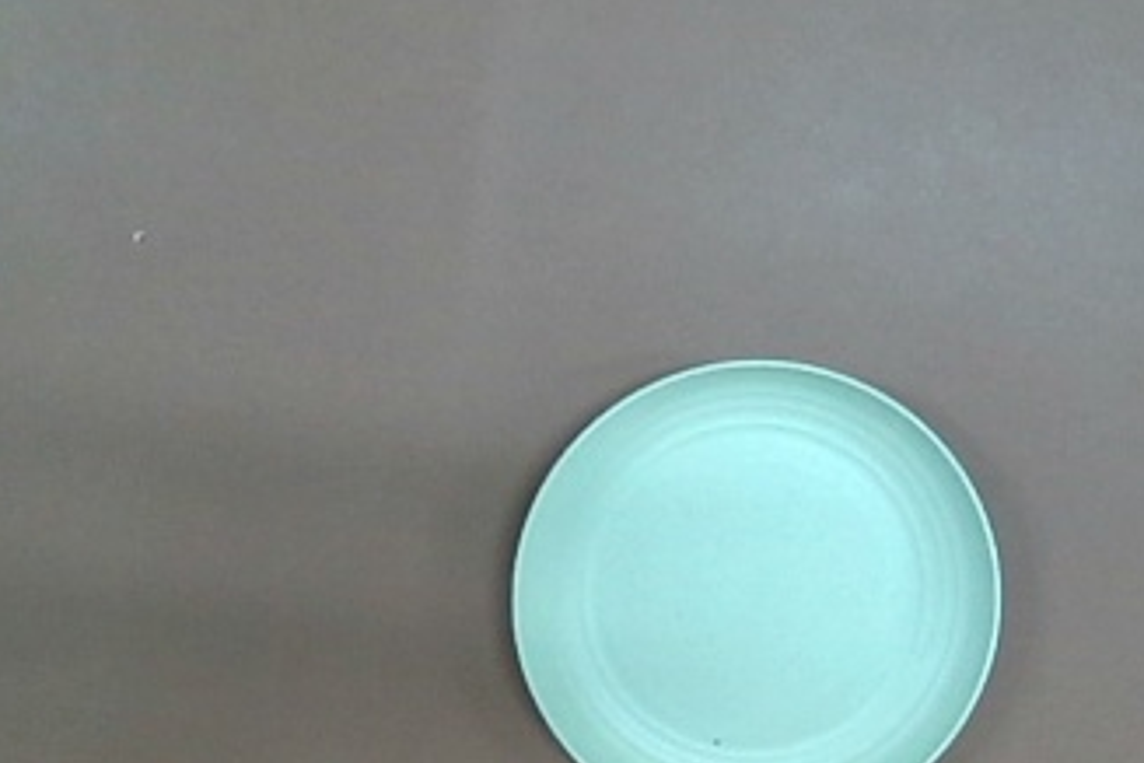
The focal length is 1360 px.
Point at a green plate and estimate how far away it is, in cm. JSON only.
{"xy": [753, 603], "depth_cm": 64.4}
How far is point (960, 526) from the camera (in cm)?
63.0
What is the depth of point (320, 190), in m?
0.613
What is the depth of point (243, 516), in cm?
64.2
